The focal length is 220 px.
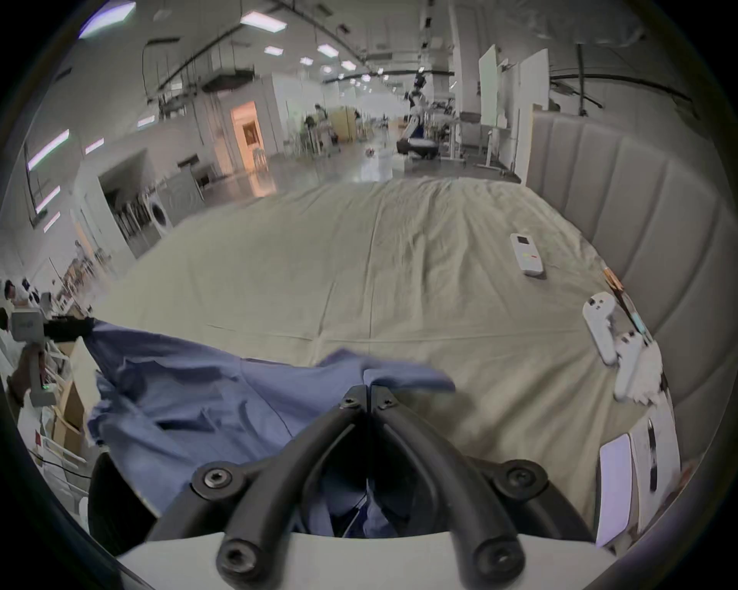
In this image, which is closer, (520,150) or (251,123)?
(520,150)

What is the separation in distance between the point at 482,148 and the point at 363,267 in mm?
5045

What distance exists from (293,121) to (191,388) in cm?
777.4

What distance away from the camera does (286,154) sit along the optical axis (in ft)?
17.888

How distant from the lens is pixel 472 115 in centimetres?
228.1

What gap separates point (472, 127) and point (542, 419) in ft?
16.865

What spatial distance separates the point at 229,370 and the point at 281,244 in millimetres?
368

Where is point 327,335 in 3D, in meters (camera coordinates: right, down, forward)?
(-0.061, 0.058, 0.311)

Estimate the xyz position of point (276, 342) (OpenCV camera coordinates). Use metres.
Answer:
(-0.142, 0.072, 0.310)

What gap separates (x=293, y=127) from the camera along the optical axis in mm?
5285

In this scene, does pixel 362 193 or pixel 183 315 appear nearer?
pixel 183 315

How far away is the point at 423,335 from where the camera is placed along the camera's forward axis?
0.292m

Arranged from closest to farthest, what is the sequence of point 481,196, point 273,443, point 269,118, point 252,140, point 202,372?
point 273,443 < point 202,372 < point 481,196 < point 269,118 < point 252,140

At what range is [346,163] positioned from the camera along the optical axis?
3.612 m

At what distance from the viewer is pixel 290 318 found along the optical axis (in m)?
0.341

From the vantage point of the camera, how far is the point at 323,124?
4.812m

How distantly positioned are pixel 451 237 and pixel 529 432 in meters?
0.399

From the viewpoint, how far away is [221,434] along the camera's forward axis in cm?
19.6

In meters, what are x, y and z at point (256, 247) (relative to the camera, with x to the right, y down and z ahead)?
(-0.310, -0.131, 0.537)

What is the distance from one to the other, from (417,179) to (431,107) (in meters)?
3.464

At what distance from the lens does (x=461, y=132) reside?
328.9 centimetres

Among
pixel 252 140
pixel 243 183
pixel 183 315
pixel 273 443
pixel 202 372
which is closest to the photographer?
pixel 273 443

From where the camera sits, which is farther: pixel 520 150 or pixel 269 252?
pixel 520 150
